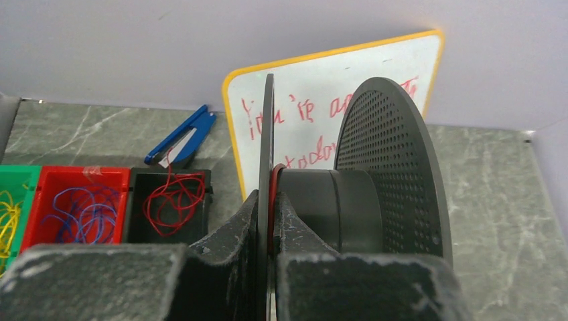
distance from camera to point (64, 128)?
Approximately 521 mm

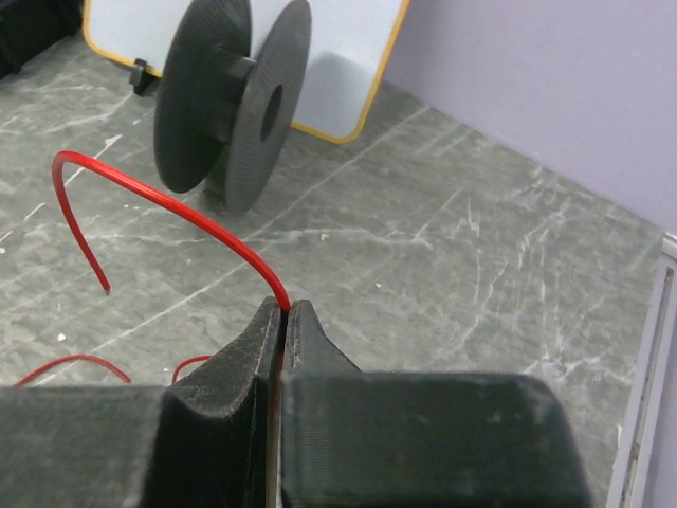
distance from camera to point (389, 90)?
Approximately 617 mm

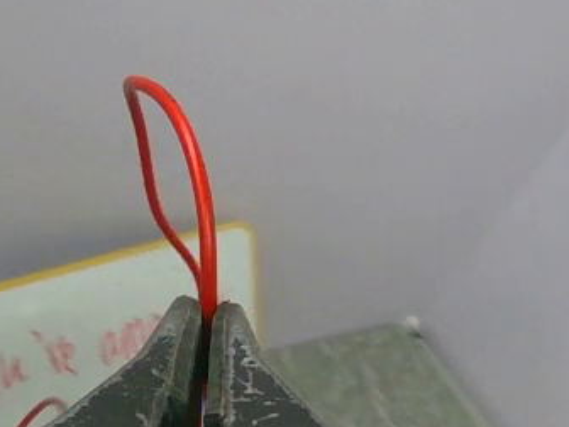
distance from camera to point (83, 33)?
Approximately 521 mm

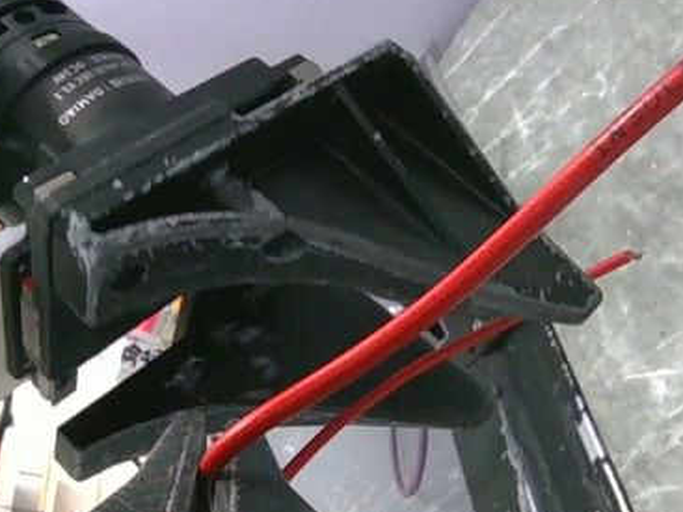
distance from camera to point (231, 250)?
Approximately 161 mm

